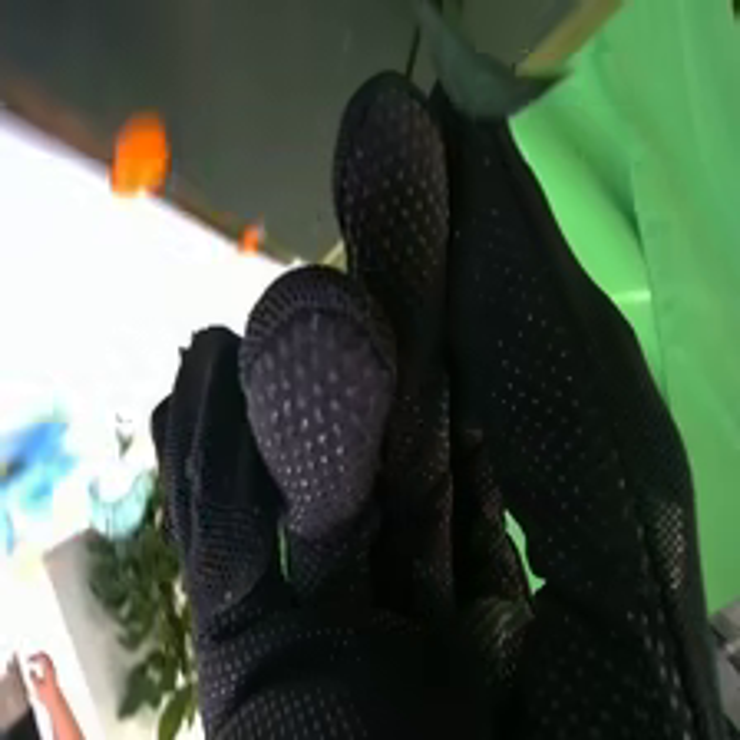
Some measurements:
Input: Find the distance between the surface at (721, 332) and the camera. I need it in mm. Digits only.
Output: 1154
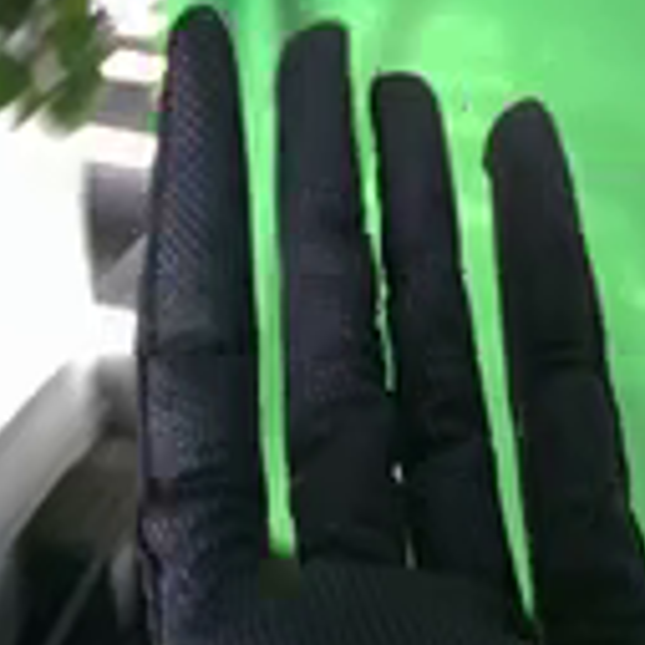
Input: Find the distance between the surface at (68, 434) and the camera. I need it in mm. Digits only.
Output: 3763
